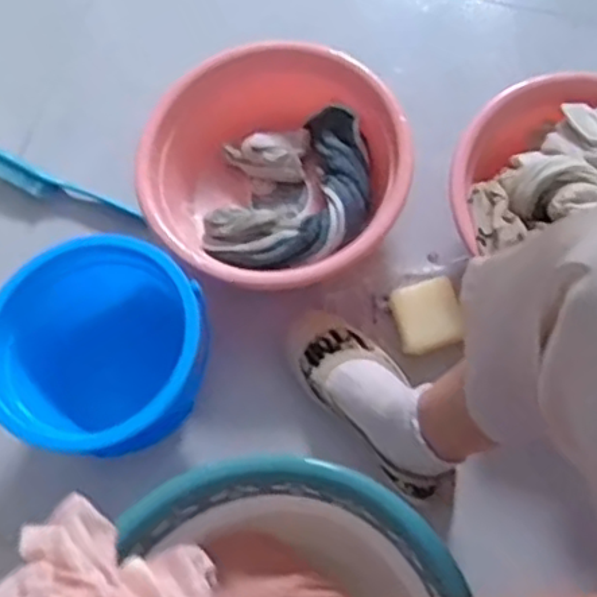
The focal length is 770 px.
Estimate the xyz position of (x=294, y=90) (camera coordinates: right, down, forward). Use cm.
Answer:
(-0.4, -26.1, 93.6)

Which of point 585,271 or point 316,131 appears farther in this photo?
point 316,131

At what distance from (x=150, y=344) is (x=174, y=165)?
9.19 inches

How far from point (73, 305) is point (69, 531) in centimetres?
36.3

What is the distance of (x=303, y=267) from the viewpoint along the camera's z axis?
851 millimetres

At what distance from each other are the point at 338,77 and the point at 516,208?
0.897 ft

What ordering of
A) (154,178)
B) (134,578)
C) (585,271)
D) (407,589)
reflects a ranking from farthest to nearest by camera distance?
(154,178), (407,589), (134,578), (585,271)

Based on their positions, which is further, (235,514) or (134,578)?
(235,514)

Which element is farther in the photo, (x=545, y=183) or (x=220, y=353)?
(x=220, y=353)

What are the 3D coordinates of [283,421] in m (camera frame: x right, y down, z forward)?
(-0.013, 0.130, 0.872)

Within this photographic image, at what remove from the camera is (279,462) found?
733 millimetres

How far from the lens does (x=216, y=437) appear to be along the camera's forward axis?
0.888 m

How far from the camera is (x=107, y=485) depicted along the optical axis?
875mm

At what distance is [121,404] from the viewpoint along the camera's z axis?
0.863 m

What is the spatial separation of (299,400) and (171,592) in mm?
405

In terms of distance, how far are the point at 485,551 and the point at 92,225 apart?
585mm

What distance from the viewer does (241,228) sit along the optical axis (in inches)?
35.31

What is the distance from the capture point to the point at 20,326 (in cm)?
81.1

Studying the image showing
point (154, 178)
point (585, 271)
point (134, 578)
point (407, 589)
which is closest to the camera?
point (585, 271)

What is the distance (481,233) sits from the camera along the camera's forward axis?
0.810m

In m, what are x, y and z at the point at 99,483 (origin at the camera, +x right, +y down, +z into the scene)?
(-0.209, 0.191, 0.876)

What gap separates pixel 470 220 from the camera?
0.823m

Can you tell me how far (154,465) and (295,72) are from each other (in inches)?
18.97
